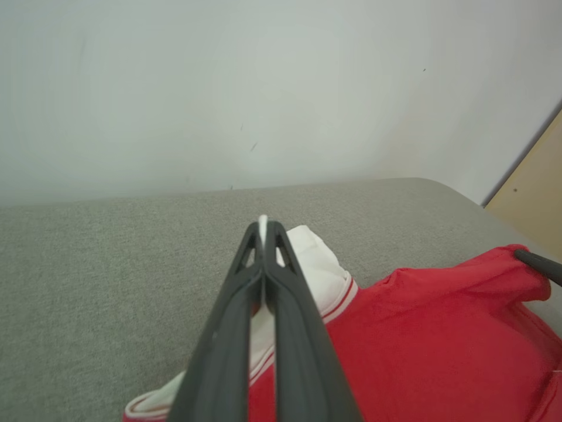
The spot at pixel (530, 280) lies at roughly 311 mm from the camera.
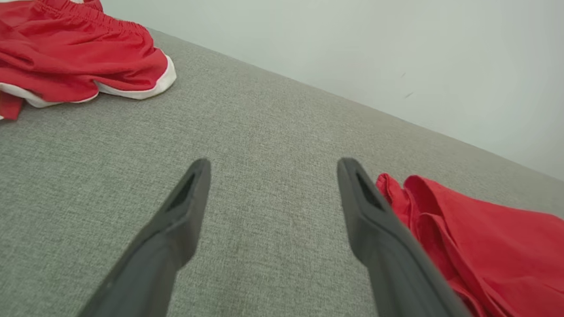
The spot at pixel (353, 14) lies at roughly 545 mm from the camera.
